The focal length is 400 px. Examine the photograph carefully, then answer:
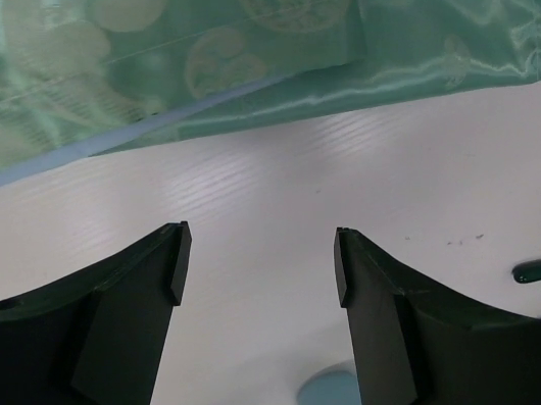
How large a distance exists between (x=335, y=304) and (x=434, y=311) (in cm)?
24.3

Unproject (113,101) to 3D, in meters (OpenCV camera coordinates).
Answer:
(-0.070, -0.045, 0.178)

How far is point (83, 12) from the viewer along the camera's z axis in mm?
168

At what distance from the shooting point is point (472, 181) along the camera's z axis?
0.899 feet

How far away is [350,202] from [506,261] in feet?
0.553

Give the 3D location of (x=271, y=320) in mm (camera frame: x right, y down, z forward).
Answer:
(0, 88, 302)

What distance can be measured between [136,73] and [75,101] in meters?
0.030

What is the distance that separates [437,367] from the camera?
6.2 cm

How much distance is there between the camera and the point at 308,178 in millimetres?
242

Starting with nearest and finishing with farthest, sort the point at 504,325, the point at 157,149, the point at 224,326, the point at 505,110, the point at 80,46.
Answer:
the point at 504,325
the point at 80,46
the point at 157,149
the point at 505,110
the point at 224,326

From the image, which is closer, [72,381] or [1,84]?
[72,381]

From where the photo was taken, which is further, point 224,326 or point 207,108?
point 224,326

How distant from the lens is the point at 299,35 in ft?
0.580

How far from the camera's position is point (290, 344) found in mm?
321

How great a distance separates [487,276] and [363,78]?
222 mm

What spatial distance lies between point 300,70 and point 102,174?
11.6cm

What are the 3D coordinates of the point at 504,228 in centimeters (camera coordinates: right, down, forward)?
(18.2, 2.0, 30.8)

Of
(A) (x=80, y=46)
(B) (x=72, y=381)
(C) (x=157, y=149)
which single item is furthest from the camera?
(C) (x=157, y=149)

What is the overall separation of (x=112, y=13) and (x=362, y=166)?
0.158 metres

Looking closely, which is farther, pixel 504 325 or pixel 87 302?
pixel 87 302

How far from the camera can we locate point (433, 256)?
306 mm

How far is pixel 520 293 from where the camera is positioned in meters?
0.358

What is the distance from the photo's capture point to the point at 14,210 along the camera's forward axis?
0.695ft
